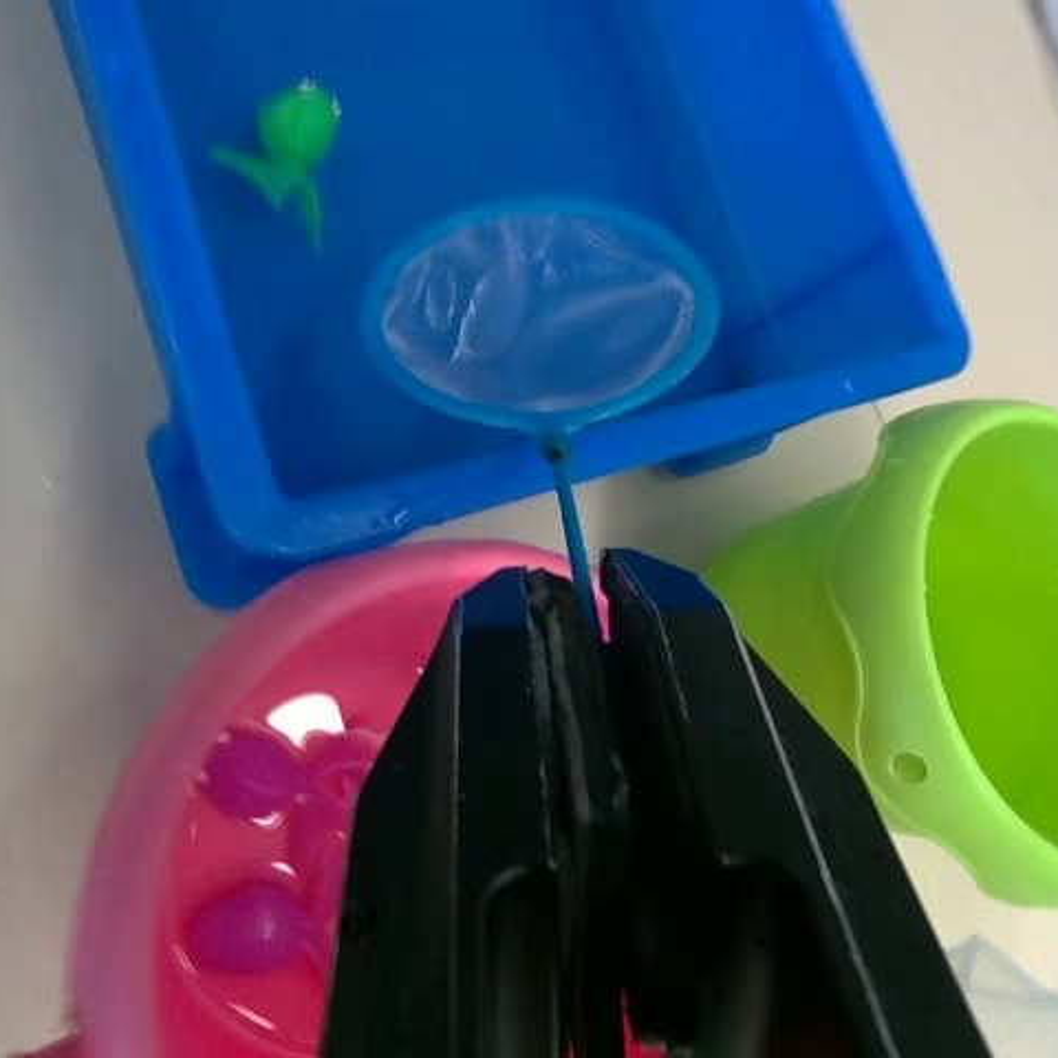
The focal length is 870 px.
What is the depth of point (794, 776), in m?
0.061
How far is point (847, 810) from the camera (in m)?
0.060
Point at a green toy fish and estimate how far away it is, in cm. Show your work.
Location: (300, 120)
Opposite edges: (267, 197), (341, 112)
Apparent size = sqrt((341 - 267)^2 + (197 - 112)^2) = 113 px
Physical size ≈ 3.0 cm
Depth = focal length * physical size / apparent size = 870 * 3.0 / 113 = 23.1 cm
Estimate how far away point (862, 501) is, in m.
0.201
